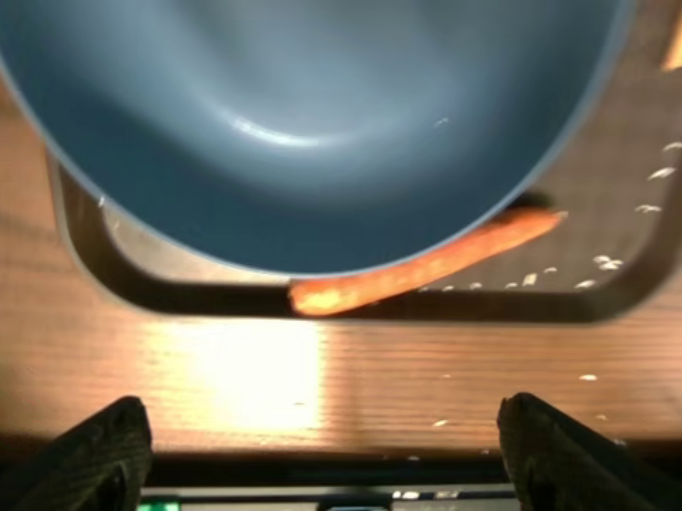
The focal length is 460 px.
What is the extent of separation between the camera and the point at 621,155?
0.23 metres

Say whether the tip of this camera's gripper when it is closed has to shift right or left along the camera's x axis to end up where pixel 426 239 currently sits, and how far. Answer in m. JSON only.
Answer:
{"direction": "right", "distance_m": 0.037}

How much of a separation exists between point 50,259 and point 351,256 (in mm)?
143

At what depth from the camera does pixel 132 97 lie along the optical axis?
0.17 meters

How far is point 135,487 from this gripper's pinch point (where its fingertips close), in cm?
3.9

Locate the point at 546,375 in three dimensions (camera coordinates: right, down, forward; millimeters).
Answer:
(121, 71, 278)

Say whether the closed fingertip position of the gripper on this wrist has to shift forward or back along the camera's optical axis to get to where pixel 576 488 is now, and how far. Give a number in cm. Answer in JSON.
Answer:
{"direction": "back", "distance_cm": 2.9}

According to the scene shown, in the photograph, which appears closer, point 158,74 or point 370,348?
point 158,74

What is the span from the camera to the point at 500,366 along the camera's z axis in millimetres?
271

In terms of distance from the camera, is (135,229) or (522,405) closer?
(522,405)

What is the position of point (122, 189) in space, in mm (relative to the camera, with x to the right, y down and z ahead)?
(-78, -24, 161)

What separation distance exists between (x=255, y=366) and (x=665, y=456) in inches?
11.39

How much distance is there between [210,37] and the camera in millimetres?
180

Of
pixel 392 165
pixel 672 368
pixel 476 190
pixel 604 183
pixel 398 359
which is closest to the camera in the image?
pixel 476 190

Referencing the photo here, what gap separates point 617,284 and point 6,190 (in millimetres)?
305

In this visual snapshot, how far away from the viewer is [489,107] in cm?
18.3

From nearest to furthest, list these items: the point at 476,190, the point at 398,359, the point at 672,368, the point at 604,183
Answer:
the point at 476,190
the point at 604,183
the point at 398,359
the point at 672,368

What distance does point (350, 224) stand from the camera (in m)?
0.19

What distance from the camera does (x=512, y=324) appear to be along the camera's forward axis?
0.24 m

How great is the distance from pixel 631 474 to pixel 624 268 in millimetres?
221

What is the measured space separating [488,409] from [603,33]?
0.695 feet

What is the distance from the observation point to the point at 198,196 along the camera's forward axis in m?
0.18

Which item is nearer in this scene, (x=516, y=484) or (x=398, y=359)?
(x=516, y=484)

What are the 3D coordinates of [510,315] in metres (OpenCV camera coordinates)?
(0.087, 0.031, 0.242)

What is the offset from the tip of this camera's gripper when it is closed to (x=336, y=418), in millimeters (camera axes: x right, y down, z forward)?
(2, 62, 176)

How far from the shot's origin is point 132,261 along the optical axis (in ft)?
0.70

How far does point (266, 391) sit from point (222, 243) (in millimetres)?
116
